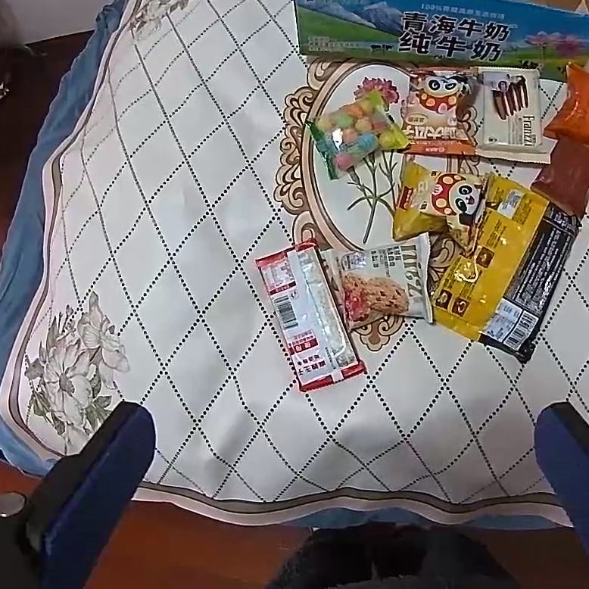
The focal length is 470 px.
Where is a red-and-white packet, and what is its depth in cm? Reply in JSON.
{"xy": [310, 312], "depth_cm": 36.3}
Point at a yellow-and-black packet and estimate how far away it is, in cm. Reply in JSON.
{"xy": [506, 270], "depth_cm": 36.1}
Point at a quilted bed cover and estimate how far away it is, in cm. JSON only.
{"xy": [188, 179], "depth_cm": 38.5}
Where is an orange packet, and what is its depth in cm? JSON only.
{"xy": [586, 107], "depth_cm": 38.8}
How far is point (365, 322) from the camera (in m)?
0.363
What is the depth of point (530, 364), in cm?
35.3
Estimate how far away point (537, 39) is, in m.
0.356
